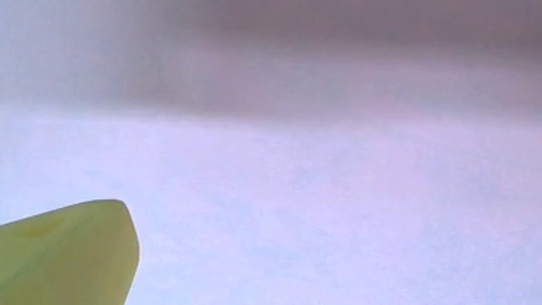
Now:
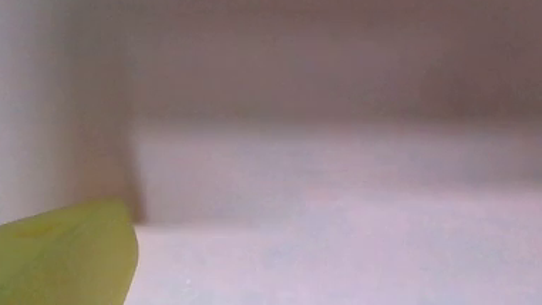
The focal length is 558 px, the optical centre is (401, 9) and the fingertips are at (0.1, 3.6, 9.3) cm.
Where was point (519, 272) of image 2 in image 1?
[513, 206]
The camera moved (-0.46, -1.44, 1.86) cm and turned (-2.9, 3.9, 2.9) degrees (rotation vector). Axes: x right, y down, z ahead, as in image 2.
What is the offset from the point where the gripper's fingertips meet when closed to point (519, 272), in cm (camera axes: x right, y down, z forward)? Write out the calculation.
Match in image 1: (513, 206)
Lens distortion: small
Without the rotation = (513, 206) rotated by (2.9, -3.9, -2.9) degrees = (481, 168)
Disparity in y = 168 - 272 = -104 px
Pixels from centre = 168 - 9 = 159 px
Depth = (focal length * move down - pixels from centre * move ahead) / disparity = (558 * (-1.44) - 159 * 1.86) / (-104) = (-803.52 - 295.74) / (-104) = -1099.26 / (-104) = 10.6 cm
Right of the camera = (x - centre x) * depth / focal length = (519 - 401) * 10.6 / 558 = 2.2 cm
Down from the camera = (y - centre y) * depth / focal length = (272 - 9) * 10.6 / 558 = 5.0 cm
From the fingertips = (right, down, depth) - fingertips = (2.2, 5.0, 10.6) - (0.1, 3.6, 9.3) = (2.1, 1.4, 1.3) cm
Would closing now pinch that exact spot? no
